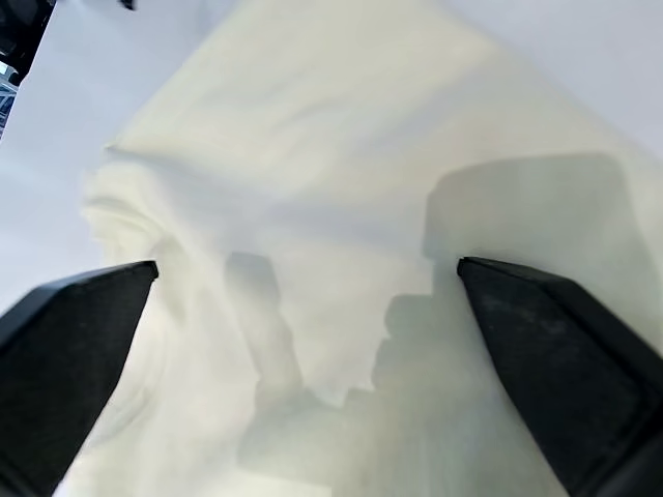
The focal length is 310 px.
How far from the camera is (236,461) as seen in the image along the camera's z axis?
10.4 centimetres

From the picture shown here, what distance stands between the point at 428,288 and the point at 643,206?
2.23 inches

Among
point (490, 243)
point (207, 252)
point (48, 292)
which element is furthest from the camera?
point (207, 252)

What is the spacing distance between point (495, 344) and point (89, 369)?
0.10 m

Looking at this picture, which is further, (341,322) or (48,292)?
(341,322)

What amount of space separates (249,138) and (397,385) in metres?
0.12

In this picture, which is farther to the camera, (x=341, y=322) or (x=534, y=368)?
(x=341, y=322)

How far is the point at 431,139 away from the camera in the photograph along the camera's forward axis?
10.8 centimetres

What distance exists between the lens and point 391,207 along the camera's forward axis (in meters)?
0.10

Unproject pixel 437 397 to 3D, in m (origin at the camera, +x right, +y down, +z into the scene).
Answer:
(0.029, 0.036, 0.082)

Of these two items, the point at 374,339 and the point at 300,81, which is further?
the point at 300,81

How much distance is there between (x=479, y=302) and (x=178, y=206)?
0.441ft

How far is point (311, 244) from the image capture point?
4.37 inches

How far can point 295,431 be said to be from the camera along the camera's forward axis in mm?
96

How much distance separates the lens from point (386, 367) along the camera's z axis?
9.1 centimetres

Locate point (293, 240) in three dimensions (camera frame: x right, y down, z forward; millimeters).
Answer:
(-13, -8, 115)

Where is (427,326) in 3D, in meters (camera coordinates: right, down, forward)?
(0.029, 0.019, 0.091)

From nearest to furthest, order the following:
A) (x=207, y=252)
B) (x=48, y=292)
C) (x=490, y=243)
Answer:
(x=48, y=292) → (x=490, y=243) → (x=207, y=252)

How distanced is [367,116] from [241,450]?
121 millimetres

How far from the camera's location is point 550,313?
0.06 metres

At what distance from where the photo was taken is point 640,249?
79 mm

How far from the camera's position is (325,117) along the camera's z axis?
0.396 ft
